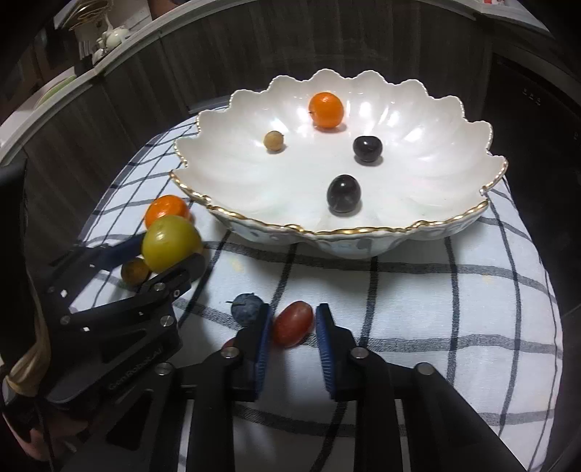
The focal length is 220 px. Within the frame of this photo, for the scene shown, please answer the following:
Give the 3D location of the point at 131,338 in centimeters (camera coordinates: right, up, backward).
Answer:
(-7.2, -4.0, -7.5)

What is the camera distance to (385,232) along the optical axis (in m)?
0.079

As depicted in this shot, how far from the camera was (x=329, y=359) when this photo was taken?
0.254 ft

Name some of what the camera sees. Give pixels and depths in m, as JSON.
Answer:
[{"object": "blueberry", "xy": [247, 305], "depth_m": 0.130}, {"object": "white scalloped bowl", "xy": [454, 222], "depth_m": 0.081}, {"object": "brown longan", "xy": [134, 271], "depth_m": 0.155}, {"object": "tan longan", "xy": [274, 141], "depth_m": 0.218}, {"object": "red grape tomato", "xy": [292, 323], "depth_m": 0.115}]

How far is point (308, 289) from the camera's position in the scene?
144mm

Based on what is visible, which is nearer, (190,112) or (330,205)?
(330,205)

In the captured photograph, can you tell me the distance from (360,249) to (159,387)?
0.099 m

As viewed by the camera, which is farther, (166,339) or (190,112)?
(190,112)

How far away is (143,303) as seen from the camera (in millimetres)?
94

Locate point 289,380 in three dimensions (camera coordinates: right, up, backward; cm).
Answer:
(-0.2, -7.4, -11.2)

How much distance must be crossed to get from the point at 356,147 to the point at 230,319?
18.2 cm

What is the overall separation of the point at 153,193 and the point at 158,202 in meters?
0.089

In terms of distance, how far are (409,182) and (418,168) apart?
1.09 inches

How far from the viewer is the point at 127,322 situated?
8.7 centimetres

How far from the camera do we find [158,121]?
669mm

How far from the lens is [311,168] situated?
0.674 ft

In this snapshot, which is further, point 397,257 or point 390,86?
point 390,86

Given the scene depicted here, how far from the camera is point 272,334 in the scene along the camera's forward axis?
0.120m
